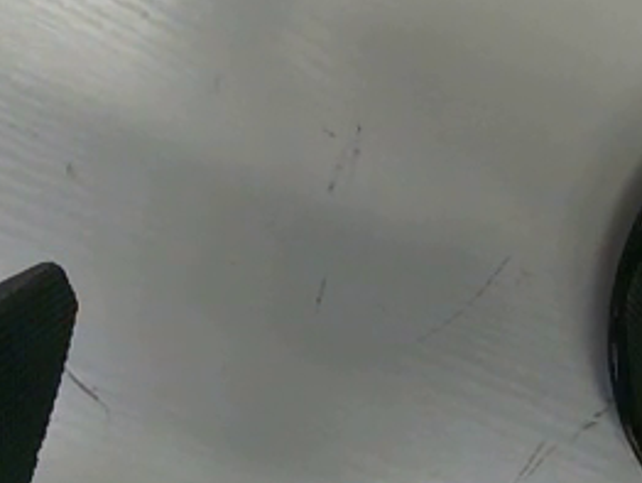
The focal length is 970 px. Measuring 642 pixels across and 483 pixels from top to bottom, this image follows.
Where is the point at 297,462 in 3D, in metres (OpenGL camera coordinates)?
(-0.006, -0.061, -0.275)

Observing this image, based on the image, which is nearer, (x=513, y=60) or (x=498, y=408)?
(x=513, y=60)

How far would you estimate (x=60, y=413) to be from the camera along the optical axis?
0.868 ft

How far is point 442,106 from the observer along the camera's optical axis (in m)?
0.25

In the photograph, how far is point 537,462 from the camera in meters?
0.28

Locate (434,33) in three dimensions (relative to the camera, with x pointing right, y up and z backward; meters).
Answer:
(0.030, 0.055, -0.249)

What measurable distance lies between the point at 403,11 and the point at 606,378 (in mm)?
121

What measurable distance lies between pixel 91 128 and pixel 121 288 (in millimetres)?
43

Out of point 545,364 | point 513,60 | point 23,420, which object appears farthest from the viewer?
point 545,364

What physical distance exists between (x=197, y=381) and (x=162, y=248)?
0.124ft

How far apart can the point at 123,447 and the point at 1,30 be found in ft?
0.38

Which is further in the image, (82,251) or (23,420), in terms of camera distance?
(82,251)

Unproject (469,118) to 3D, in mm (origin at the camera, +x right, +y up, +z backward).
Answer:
(40, 33, -255)

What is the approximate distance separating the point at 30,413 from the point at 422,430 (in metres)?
0.16

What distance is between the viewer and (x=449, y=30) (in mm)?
249

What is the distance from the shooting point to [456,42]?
250mm

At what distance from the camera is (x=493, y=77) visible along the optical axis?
0.831 ft

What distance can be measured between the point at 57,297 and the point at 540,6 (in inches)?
6.28

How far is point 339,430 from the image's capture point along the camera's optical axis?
0.897ft

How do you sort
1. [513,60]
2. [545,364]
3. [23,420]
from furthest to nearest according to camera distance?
1. [545,364]
2. [513,60]
3. [23,420]

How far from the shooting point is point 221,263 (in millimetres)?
259

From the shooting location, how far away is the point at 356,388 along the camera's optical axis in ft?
0.89

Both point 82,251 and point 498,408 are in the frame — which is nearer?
point 82,251
